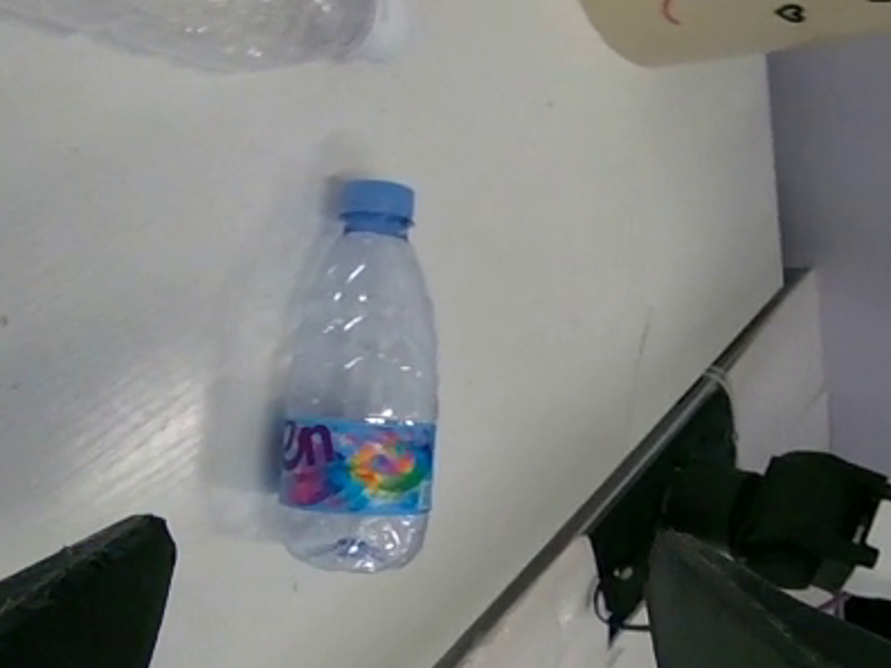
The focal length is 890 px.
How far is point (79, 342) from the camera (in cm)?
31.3
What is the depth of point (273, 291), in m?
0.371
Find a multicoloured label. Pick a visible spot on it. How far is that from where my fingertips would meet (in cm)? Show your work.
Where the fingertips would meet: pixel (404, 539), depth: about 14.9 cm
Multicoloured label: pixel (343, 466), depth: about 35.0 cm
Forward = object depth - fingertip depth = 35.0 - 14.9 = 20.1 cm
Right of the fingertips: about -3.3 cm
Down from the fingertips: about -0.6 cm
Total distance = sqrt(forward^2 + right^2 + down^2) = sqrt(20.1^2 + (-3.3)^2 + (-0.6)^2) = 20.4 cm
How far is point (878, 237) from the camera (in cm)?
74.6
